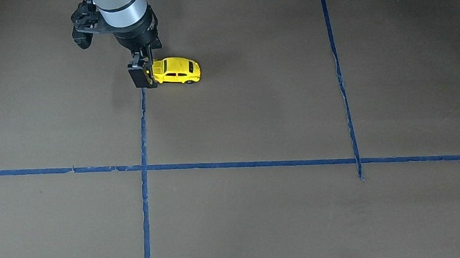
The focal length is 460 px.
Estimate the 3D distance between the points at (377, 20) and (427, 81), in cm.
16.7
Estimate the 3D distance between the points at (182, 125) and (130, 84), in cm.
13.1
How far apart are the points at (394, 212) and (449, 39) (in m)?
0.42
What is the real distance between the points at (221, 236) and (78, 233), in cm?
24.4
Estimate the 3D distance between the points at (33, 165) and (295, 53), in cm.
56.7
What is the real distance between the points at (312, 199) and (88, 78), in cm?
48.4
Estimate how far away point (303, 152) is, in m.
0.85
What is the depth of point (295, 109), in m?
0.89
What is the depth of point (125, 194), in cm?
81.5
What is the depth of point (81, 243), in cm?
77.5
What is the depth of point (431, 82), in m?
0.93
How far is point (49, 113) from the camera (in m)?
0.87
